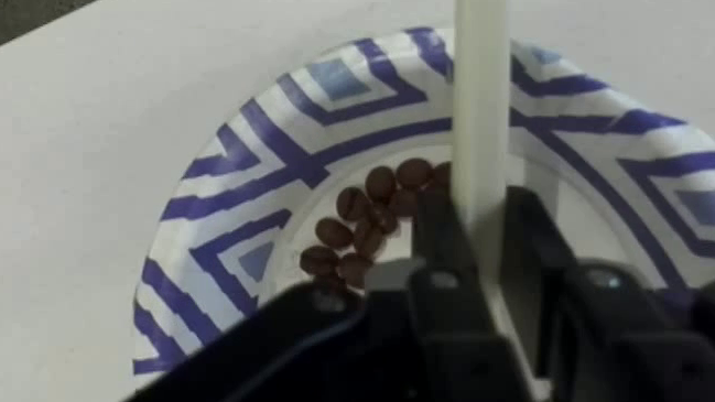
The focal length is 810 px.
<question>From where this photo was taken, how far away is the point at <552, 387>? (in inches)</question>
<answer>It's 5.5 in away.</answer>
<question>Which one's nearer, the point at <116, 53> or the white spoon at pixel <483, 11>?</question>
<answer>It looks like the white spoon at pixel <483, 11> is nearer.</answer>
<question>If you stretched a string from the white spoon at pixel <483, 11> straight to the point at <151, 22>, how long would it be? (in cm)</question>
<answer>~11.8 cm</answer>
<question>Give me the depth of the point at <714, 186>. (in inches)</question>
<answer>The depth is 6.7 in.</answer>
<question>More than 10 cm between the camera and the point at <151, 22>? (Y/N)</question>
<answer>Y</answer>
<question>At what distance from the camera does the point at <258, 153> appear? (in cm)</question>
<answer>Around 18.6 cm.</answer>
